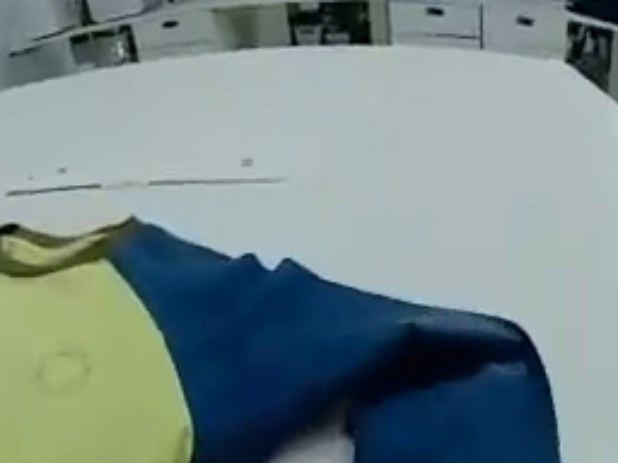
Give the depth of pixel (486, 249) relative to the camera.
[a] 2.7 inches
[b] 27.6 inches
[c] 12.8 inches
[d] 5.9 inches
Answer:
c
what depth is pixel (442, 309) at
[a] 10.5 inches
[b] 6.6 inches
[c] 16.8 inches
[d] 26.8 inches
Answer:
a
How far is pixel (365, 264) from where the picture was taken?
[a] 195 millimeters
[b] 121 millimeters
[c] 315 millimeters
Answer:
c
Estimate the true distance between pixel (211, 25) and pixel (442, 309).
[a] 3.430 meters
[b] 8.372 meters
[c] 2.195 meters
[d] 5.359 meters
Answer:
c
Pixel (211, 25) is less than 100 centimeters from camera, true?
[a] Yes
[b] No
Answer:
b
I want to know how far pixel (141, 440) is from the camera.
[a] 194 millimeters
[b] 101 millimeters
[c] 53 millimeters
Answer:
a
